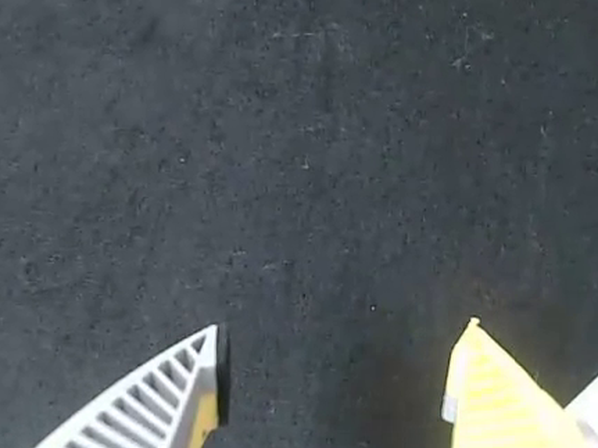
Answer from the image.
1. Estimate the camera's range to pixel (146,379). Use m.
Looks like 0.11 m.
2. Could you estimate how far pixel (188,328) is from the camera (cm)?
It's 18 cm away.
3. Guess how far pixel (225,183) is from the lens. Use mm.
Somewhere near 197 mm.
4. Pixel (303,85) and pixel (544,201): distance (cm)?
Looks like 8 cm.
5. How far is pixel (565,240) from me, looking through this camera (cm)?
19 cm or so.
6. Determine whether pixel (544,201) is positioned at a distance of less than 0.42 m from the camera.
yes
